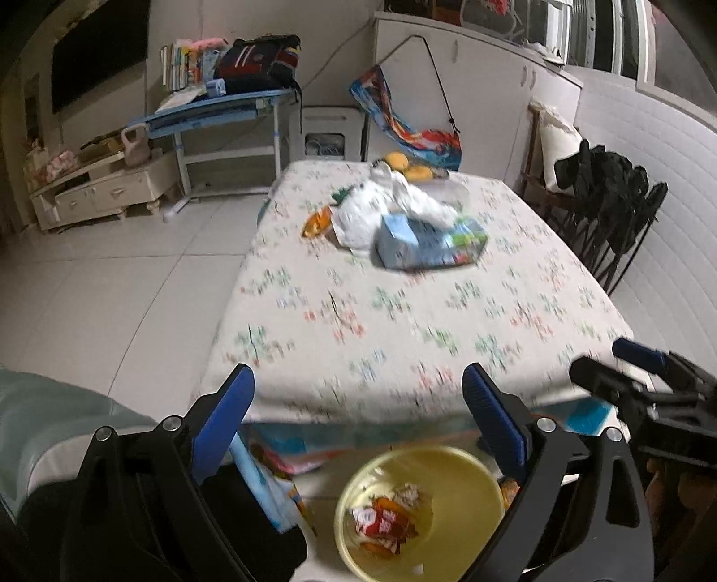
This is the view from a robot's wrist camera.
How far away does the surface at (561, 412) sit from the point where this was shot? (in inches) 11.7 inches or so.
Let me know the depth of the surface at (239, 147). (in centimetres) Approximately 130.3 centimetres.
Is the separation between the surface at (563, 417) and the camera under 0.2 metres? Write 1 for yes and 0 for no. 0
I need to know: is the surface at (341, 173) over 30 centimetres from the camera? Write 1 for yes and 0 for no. 1
